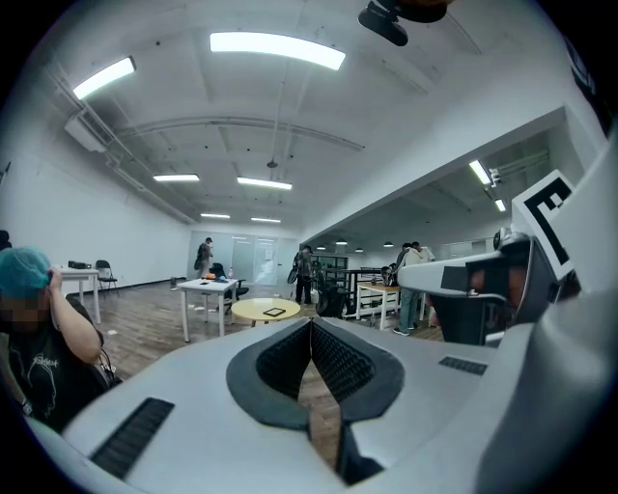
Give me the depth of pixel (x=281, y=258).
Close to 6.7 metres.

Give me the depth of pixel (x=405, y=239).
Close to 6.8 metres.

Give me the depth of pixel (x=353, y=198).
Close to 2.9 metres.

Give me the depth of pixel (x=179, y=189).
Close to 4.5 metres.

Give me the depth of pixel (x=323, y=171).
Close to 3.9 metres.

Give me the depth of pixel (x=410, y=137).
Close to 1.5 metres.

Does the gap between the lens and pixel (x=230, y=178) exceed 1.7 metres?
Yes.

